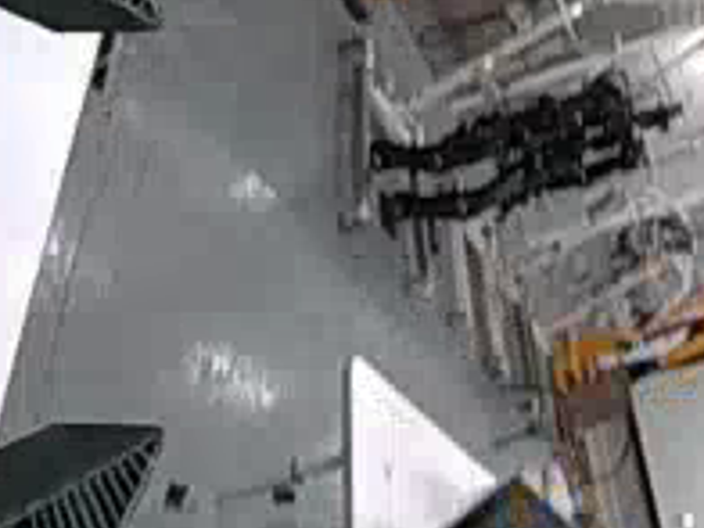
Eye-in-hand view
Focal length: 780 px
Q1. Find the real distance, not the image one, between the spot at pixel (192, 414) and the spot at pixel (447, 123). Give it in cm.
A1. About 286 centimetres

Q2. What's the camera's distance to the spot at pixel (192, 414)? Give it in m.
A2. About 1.99 metres

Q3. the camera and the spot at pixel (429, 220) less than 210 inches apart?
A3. Yes

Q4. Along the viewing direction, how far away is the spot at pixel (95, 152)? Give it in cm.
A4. About 194 centimetres

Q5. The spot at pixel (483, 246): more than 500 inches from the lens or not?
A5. No

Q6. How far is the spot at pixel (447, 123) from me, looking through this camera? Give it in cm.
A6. About 443 centimetres

